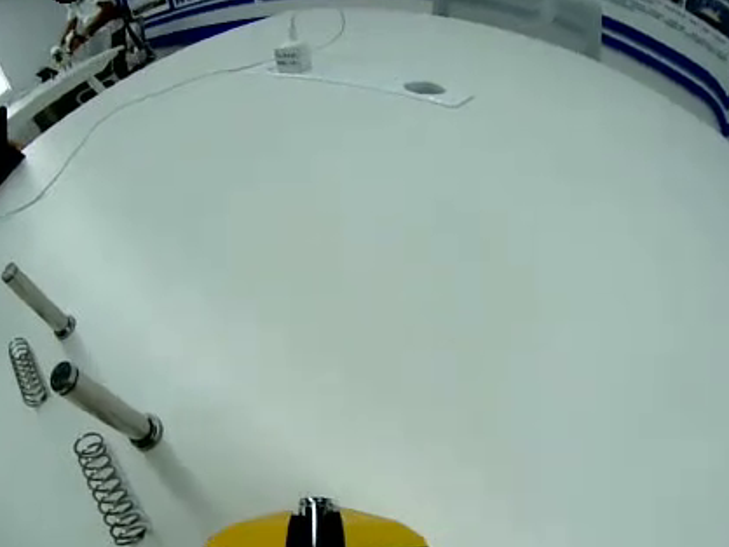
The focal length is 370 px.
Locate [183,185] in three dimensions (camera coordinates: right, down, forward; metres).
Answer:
(-0.132, -0.071, 0.249)

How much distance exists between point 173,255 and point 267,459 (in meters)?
0.137

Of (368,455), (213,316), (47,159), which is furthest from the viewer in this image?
(47,159)

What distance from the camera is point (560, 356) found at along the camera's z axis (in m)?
0.148

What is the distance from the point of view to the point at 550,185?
233mm

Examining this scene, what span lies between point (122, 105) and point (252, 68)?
21.9 centimetres

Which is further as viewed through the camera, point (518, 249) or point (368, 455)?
point (518, 249)

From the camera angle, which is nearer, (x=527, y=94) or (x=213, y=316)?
(x=213, y=316)

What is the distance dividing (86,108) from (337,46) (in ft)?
1.594

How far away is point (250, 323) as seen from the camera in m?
0.163

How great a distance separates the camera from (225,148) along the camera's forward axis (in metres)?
0.280

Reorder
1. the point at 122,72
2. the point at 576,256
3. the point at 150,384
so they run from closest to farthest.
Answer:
the point at 150,384
the point at 576,256
the point at 122,72

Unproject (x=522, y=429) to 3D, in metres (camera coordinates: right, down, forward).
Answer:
(0.064, 0.058, 0.127)

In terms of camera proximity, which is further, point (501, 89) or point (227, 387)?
point (501, 89)

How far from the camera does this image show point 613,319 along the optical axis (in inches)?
6.29

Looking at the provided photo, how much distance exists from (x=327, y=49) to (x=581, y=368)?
1.738 feet

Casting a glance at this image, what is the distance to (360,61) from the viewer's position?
0.425 m

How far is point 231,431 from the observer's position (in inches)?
5.08

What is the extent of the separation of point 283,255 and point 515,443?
144 millimetres

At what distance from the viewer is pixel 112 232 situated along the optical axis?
222 mm

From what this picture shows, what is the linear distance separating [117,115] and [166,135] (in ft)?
0.661

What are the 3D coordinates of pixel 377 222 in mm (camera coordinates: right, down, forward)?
(8, -29, 205)

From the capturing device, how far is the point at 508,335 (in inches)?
6.12
